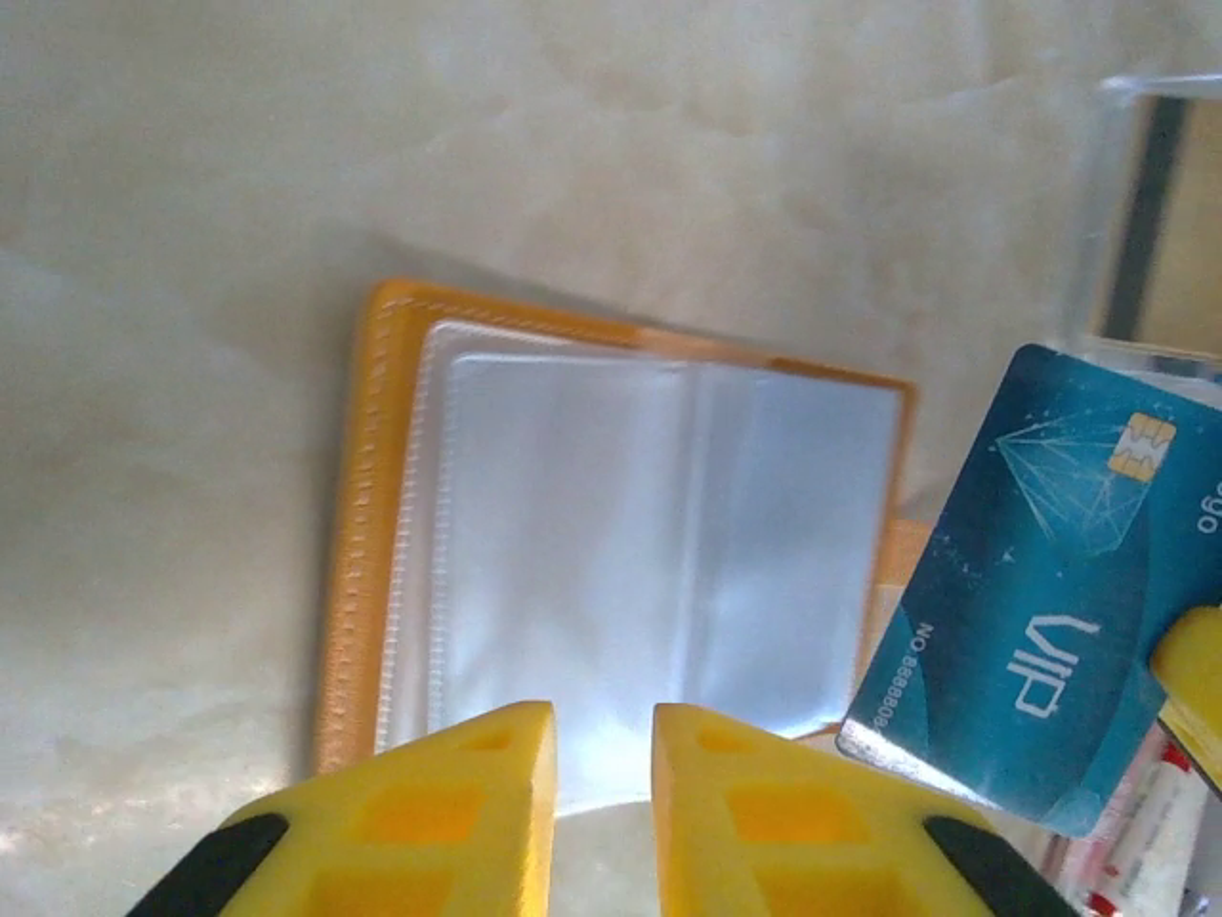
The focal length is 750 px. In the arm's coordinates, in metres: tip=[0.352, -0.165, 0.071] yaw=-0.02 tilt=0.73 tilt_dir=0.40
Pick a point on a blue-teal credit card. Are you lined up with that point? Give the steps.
Blue-teal credit card: pixel (1012, 696)
Where the gripper would land if lowered straight down: (427, 621)
Gap right in the image ~ 0.090 m
Gap up in the image ~ -0.018 m
Image right, in the arm's axes = (cos(yaw), sin(yaw)) = (cos(-0.02), sin(-0.02)) = (1.000, -0.020)
Image up, in the arm's axes = (-sin(yaw), cos(yaw)) = (0.020, 1.000)
Move = gap right * image right + gap up * image up = 0.090 * (1.000, -0.020) + (-0.018) * (0.020, 1.000) = (0.090, -0.020) m
Goal = tip + move = (0.352, -0.165) + (0.090, -0.020) = (0.442, -0.185) m
Length of the move = sqrt(0.090**2 + (-0.020)**2) = 0.092 m
Lined up (within 0.02 m)? 0.092 >= 0.02, so no
